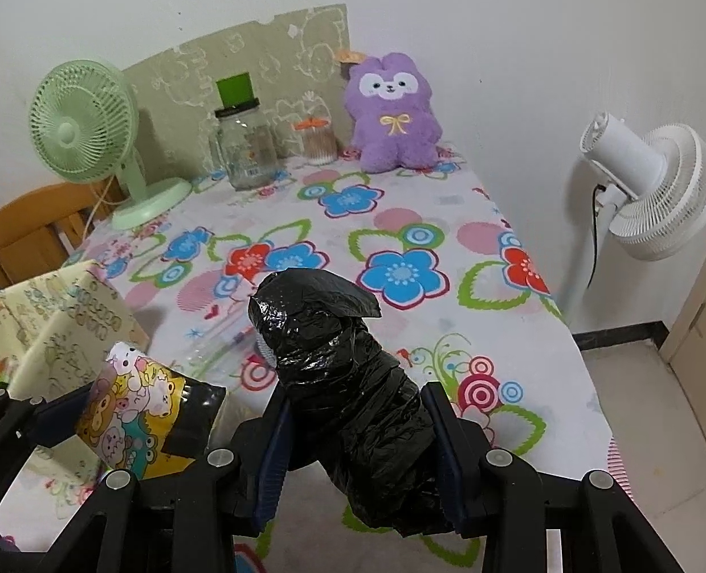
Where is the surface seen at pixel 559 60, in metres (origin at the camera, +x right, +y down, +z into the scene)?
(0.388, -0.438, 0.477)

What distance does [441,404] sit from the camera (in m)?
0.099

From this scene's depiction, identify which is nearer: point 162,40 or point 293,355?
point 293,355

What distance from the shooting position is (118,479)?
6.0 cm

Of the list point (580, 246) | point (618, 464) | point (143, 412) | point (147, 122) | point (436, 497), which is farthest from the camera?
point (580, 246)

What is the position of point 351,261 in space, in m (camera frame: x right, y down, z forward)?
(-0.001, -0.024, 0.333)

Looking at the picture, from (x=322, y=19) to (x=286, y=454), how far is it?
0.635 meters

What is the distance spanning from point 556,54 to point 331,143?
18.47 inches

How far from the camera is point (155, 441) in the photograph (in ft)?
0.336

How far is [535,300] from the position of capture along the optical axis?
0.259 meters

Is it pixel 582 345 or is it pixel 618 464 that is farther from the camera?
pixel 582 345

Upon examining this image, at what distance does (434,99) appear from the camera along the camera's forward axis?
56.0 cm

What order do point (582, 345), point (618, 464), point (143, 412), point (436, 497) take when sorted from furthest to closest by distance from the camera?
point (582, 345)
point (618, 464)
point (143, 412)
point (436, 497)

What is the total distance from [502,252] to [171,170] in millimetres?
657

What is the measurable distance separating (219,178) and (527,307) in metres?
0.578

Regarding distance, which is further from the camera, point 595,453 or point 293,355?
point 595,453

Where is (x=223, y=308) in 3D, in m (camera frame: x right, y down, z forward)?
(-0.119, 0.020, 0.306)

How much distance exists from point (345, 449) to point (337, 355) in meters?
0.028

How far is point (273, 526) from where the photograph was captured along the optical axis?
15.6 centimetres

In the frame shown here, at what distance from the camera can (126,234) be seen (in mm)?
499

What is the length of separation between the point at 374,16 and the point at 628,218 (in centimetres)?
56.8

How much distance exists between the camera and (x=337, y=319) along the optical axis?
0.343 feet

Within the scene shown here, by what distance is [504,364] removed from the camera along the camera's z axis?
0.218 meters
